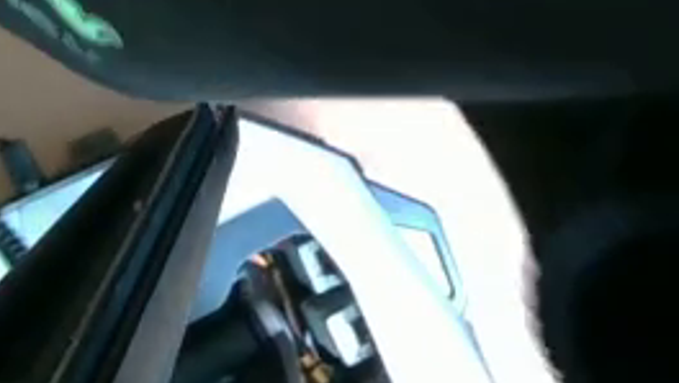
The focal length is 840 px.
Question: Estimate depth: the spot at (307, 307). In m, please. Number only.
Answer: 0.983

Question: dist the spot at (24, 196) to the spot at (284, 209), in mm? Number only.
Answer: 235

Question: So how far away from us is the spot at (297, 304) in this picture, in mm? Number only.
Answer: 992

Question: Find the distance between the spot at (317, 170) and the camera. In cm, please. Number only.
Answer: 88.9

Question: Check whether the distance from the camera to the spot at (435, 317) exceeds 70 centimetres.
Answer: yes

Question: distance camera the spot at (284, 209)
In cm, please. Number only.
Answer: 87.6

